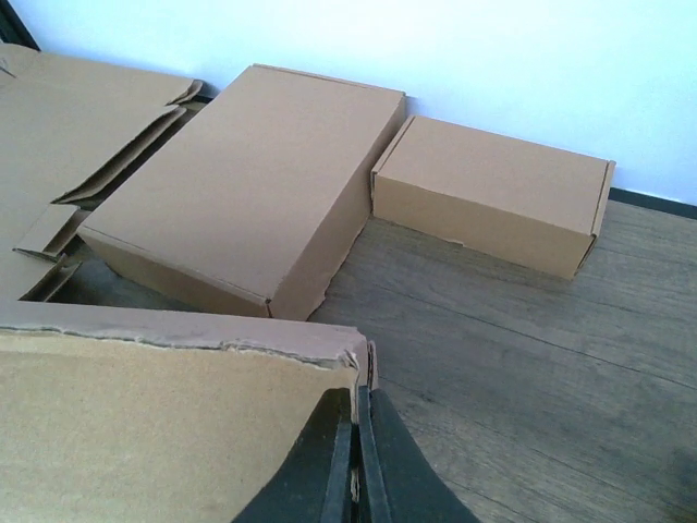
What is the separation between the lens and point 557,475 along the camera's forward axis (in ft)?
0.864

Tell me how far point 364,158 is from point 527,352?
0.662 feet

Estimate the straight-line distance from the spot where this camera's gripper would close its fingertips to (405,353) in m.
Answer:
0.231

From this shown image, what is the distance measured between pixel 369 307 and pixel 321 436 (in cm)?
27.6

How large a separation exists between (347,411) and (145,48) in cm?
63.1

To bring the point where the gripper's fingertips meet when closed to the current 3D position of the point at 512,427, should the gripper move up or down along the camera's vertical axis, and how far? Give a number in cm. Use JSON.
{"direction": "down", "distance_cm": 7.7}

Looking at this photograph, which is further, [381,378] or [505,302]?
[505,302]

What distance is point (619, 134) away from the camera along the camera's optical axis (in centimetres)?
38.4

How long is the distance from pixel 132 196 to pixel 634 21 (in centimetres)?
41.9

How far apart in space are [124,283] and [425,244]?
0.271 metres

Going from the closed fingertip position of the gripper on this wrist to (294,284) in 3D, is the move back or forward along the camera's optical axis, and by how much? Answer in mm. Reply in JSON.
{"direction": "forward", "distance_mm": 213}

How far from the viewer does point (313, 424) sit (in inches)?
2.95

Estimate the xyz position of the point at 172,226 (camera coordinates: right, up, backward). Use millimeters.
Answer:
(-136, 28, -330)

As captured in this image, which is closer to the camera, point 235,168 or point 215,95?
point 235,168

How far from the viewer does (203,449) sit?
0.465ft

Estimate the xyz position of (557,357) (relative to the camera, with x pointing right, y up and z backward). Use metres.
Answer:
(0.154, -0.071, -0.309)

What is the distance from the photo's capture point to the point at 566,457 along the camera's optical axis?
269mm

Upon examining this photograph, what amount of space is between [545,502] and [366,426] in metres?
0.244

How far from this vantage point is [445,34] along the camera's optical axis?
384 mm

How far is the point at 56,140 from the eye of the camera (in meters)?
0.500

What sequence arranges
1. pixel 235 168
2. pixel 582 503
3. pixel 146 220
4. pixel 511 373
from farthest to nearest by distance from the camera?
pixel 235 168 → pixel 146 220 → pixel 511 373 → pixel 582 503

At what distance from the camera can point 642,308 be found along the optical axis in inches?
12.86

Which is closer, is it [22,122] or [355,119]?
[355,119]

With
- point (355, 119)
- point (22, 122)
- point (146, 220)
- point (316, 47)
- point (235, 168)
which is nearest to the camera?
point (146, 220)

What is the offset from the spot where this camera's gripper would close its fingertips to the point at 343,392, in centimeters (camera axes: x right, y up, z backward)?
(-0.2, 0.7, 0.5)

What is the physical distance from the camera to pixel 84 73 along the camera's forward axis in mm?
588

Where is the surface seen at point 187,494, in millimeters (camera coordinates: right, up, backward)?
(-54, -79, -143)
